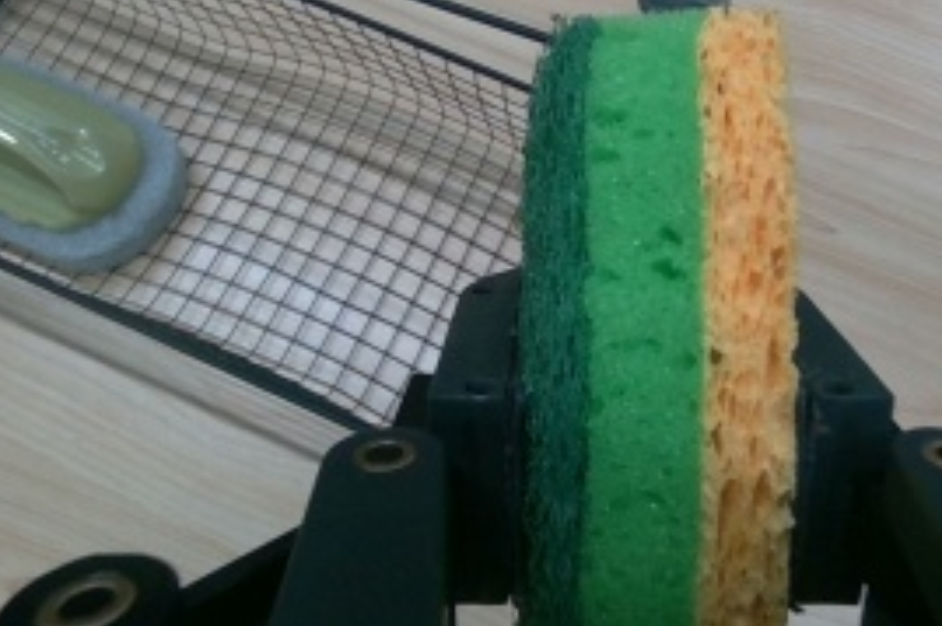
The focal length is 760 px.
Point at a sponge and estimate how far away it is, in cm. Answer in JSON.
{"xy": [660, 204], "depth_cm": 7.2}
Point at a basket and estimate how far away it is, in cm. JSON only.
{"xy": [344, 131], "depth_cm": 37.0}
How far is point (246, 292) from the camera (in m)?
0.34
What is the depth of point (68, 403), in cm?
32.2
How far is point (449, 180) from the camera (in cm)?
36.3
